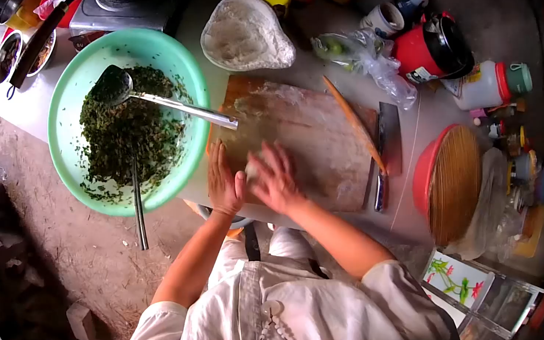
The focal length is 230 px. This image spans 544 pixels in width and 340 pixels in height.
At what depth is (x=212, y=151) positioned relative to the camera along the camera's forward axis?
449mm

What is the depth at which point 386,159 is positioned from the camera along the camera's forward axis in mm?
604

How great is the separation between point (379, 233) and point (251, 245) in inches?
16.06

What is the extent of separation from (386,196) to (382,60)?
0.376 m

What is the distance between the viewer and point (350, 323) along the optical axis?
0.198 metres

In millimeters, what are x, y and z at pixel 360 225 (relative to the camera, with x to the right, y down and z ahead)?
(261, 166, 616)

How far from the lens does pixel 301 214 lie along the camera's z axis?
1.436 ft

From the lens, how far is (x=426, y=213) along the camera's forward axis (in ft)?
1.658

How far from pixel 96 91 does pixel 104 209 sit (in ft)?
0.869

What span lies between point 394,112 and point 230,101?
0.482 m

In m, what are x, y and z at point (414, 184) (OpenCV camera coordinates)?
(0.466, 0.060, 0.629)

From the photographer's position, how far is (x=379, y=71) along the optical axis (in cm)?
45.9

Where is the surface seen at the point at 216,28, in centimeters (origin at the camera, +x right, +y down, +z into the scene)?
(-11.2, -29.5, 39.4)

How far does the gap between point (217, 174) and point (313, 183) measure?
222 mm

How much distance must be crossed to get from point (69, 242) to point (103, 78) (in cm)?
151.8

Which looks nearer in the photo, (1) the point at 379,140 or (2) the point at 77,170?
(2) the point at 77,170

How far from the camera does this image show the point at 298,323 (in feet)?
0.730

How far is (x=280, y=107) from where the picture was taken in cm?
50.2

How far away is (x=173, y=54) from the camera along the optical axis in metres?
0.363
